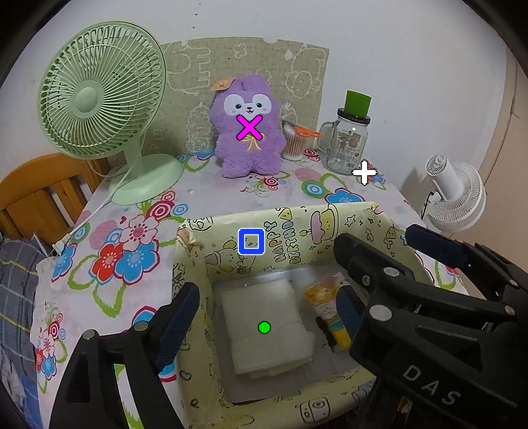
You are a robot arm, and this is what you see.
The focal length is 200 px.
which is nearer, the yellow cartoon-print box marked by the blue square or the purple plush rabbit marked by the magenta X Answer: the yellow cartoon-print box
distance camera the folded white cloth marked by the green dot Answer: 16.4 centimeters
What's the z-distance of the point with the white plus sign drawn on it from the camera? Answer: 44.3 centimeters
